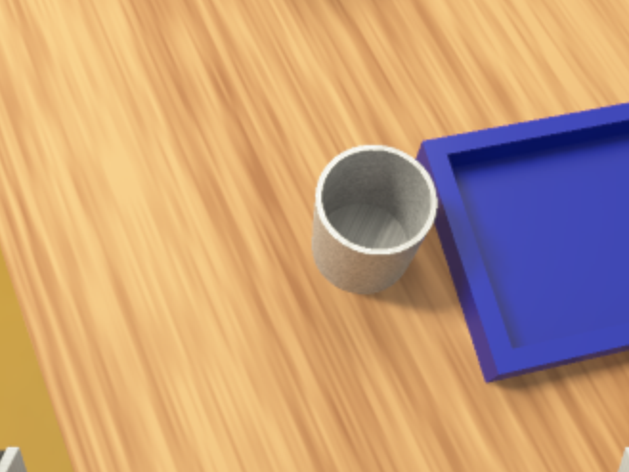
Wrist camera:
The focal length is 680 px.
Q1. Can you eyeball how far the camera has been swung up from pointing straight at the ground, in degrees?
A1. 23

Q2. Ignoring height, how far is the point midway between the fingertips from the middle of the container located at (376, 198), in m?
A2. 0.079

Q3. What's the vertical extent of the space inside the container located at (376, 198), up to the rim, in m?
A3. 0.034

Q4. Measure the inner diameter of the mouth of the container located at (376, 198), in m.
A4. 0.031

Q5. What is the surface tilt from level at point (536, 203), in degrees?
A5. 0

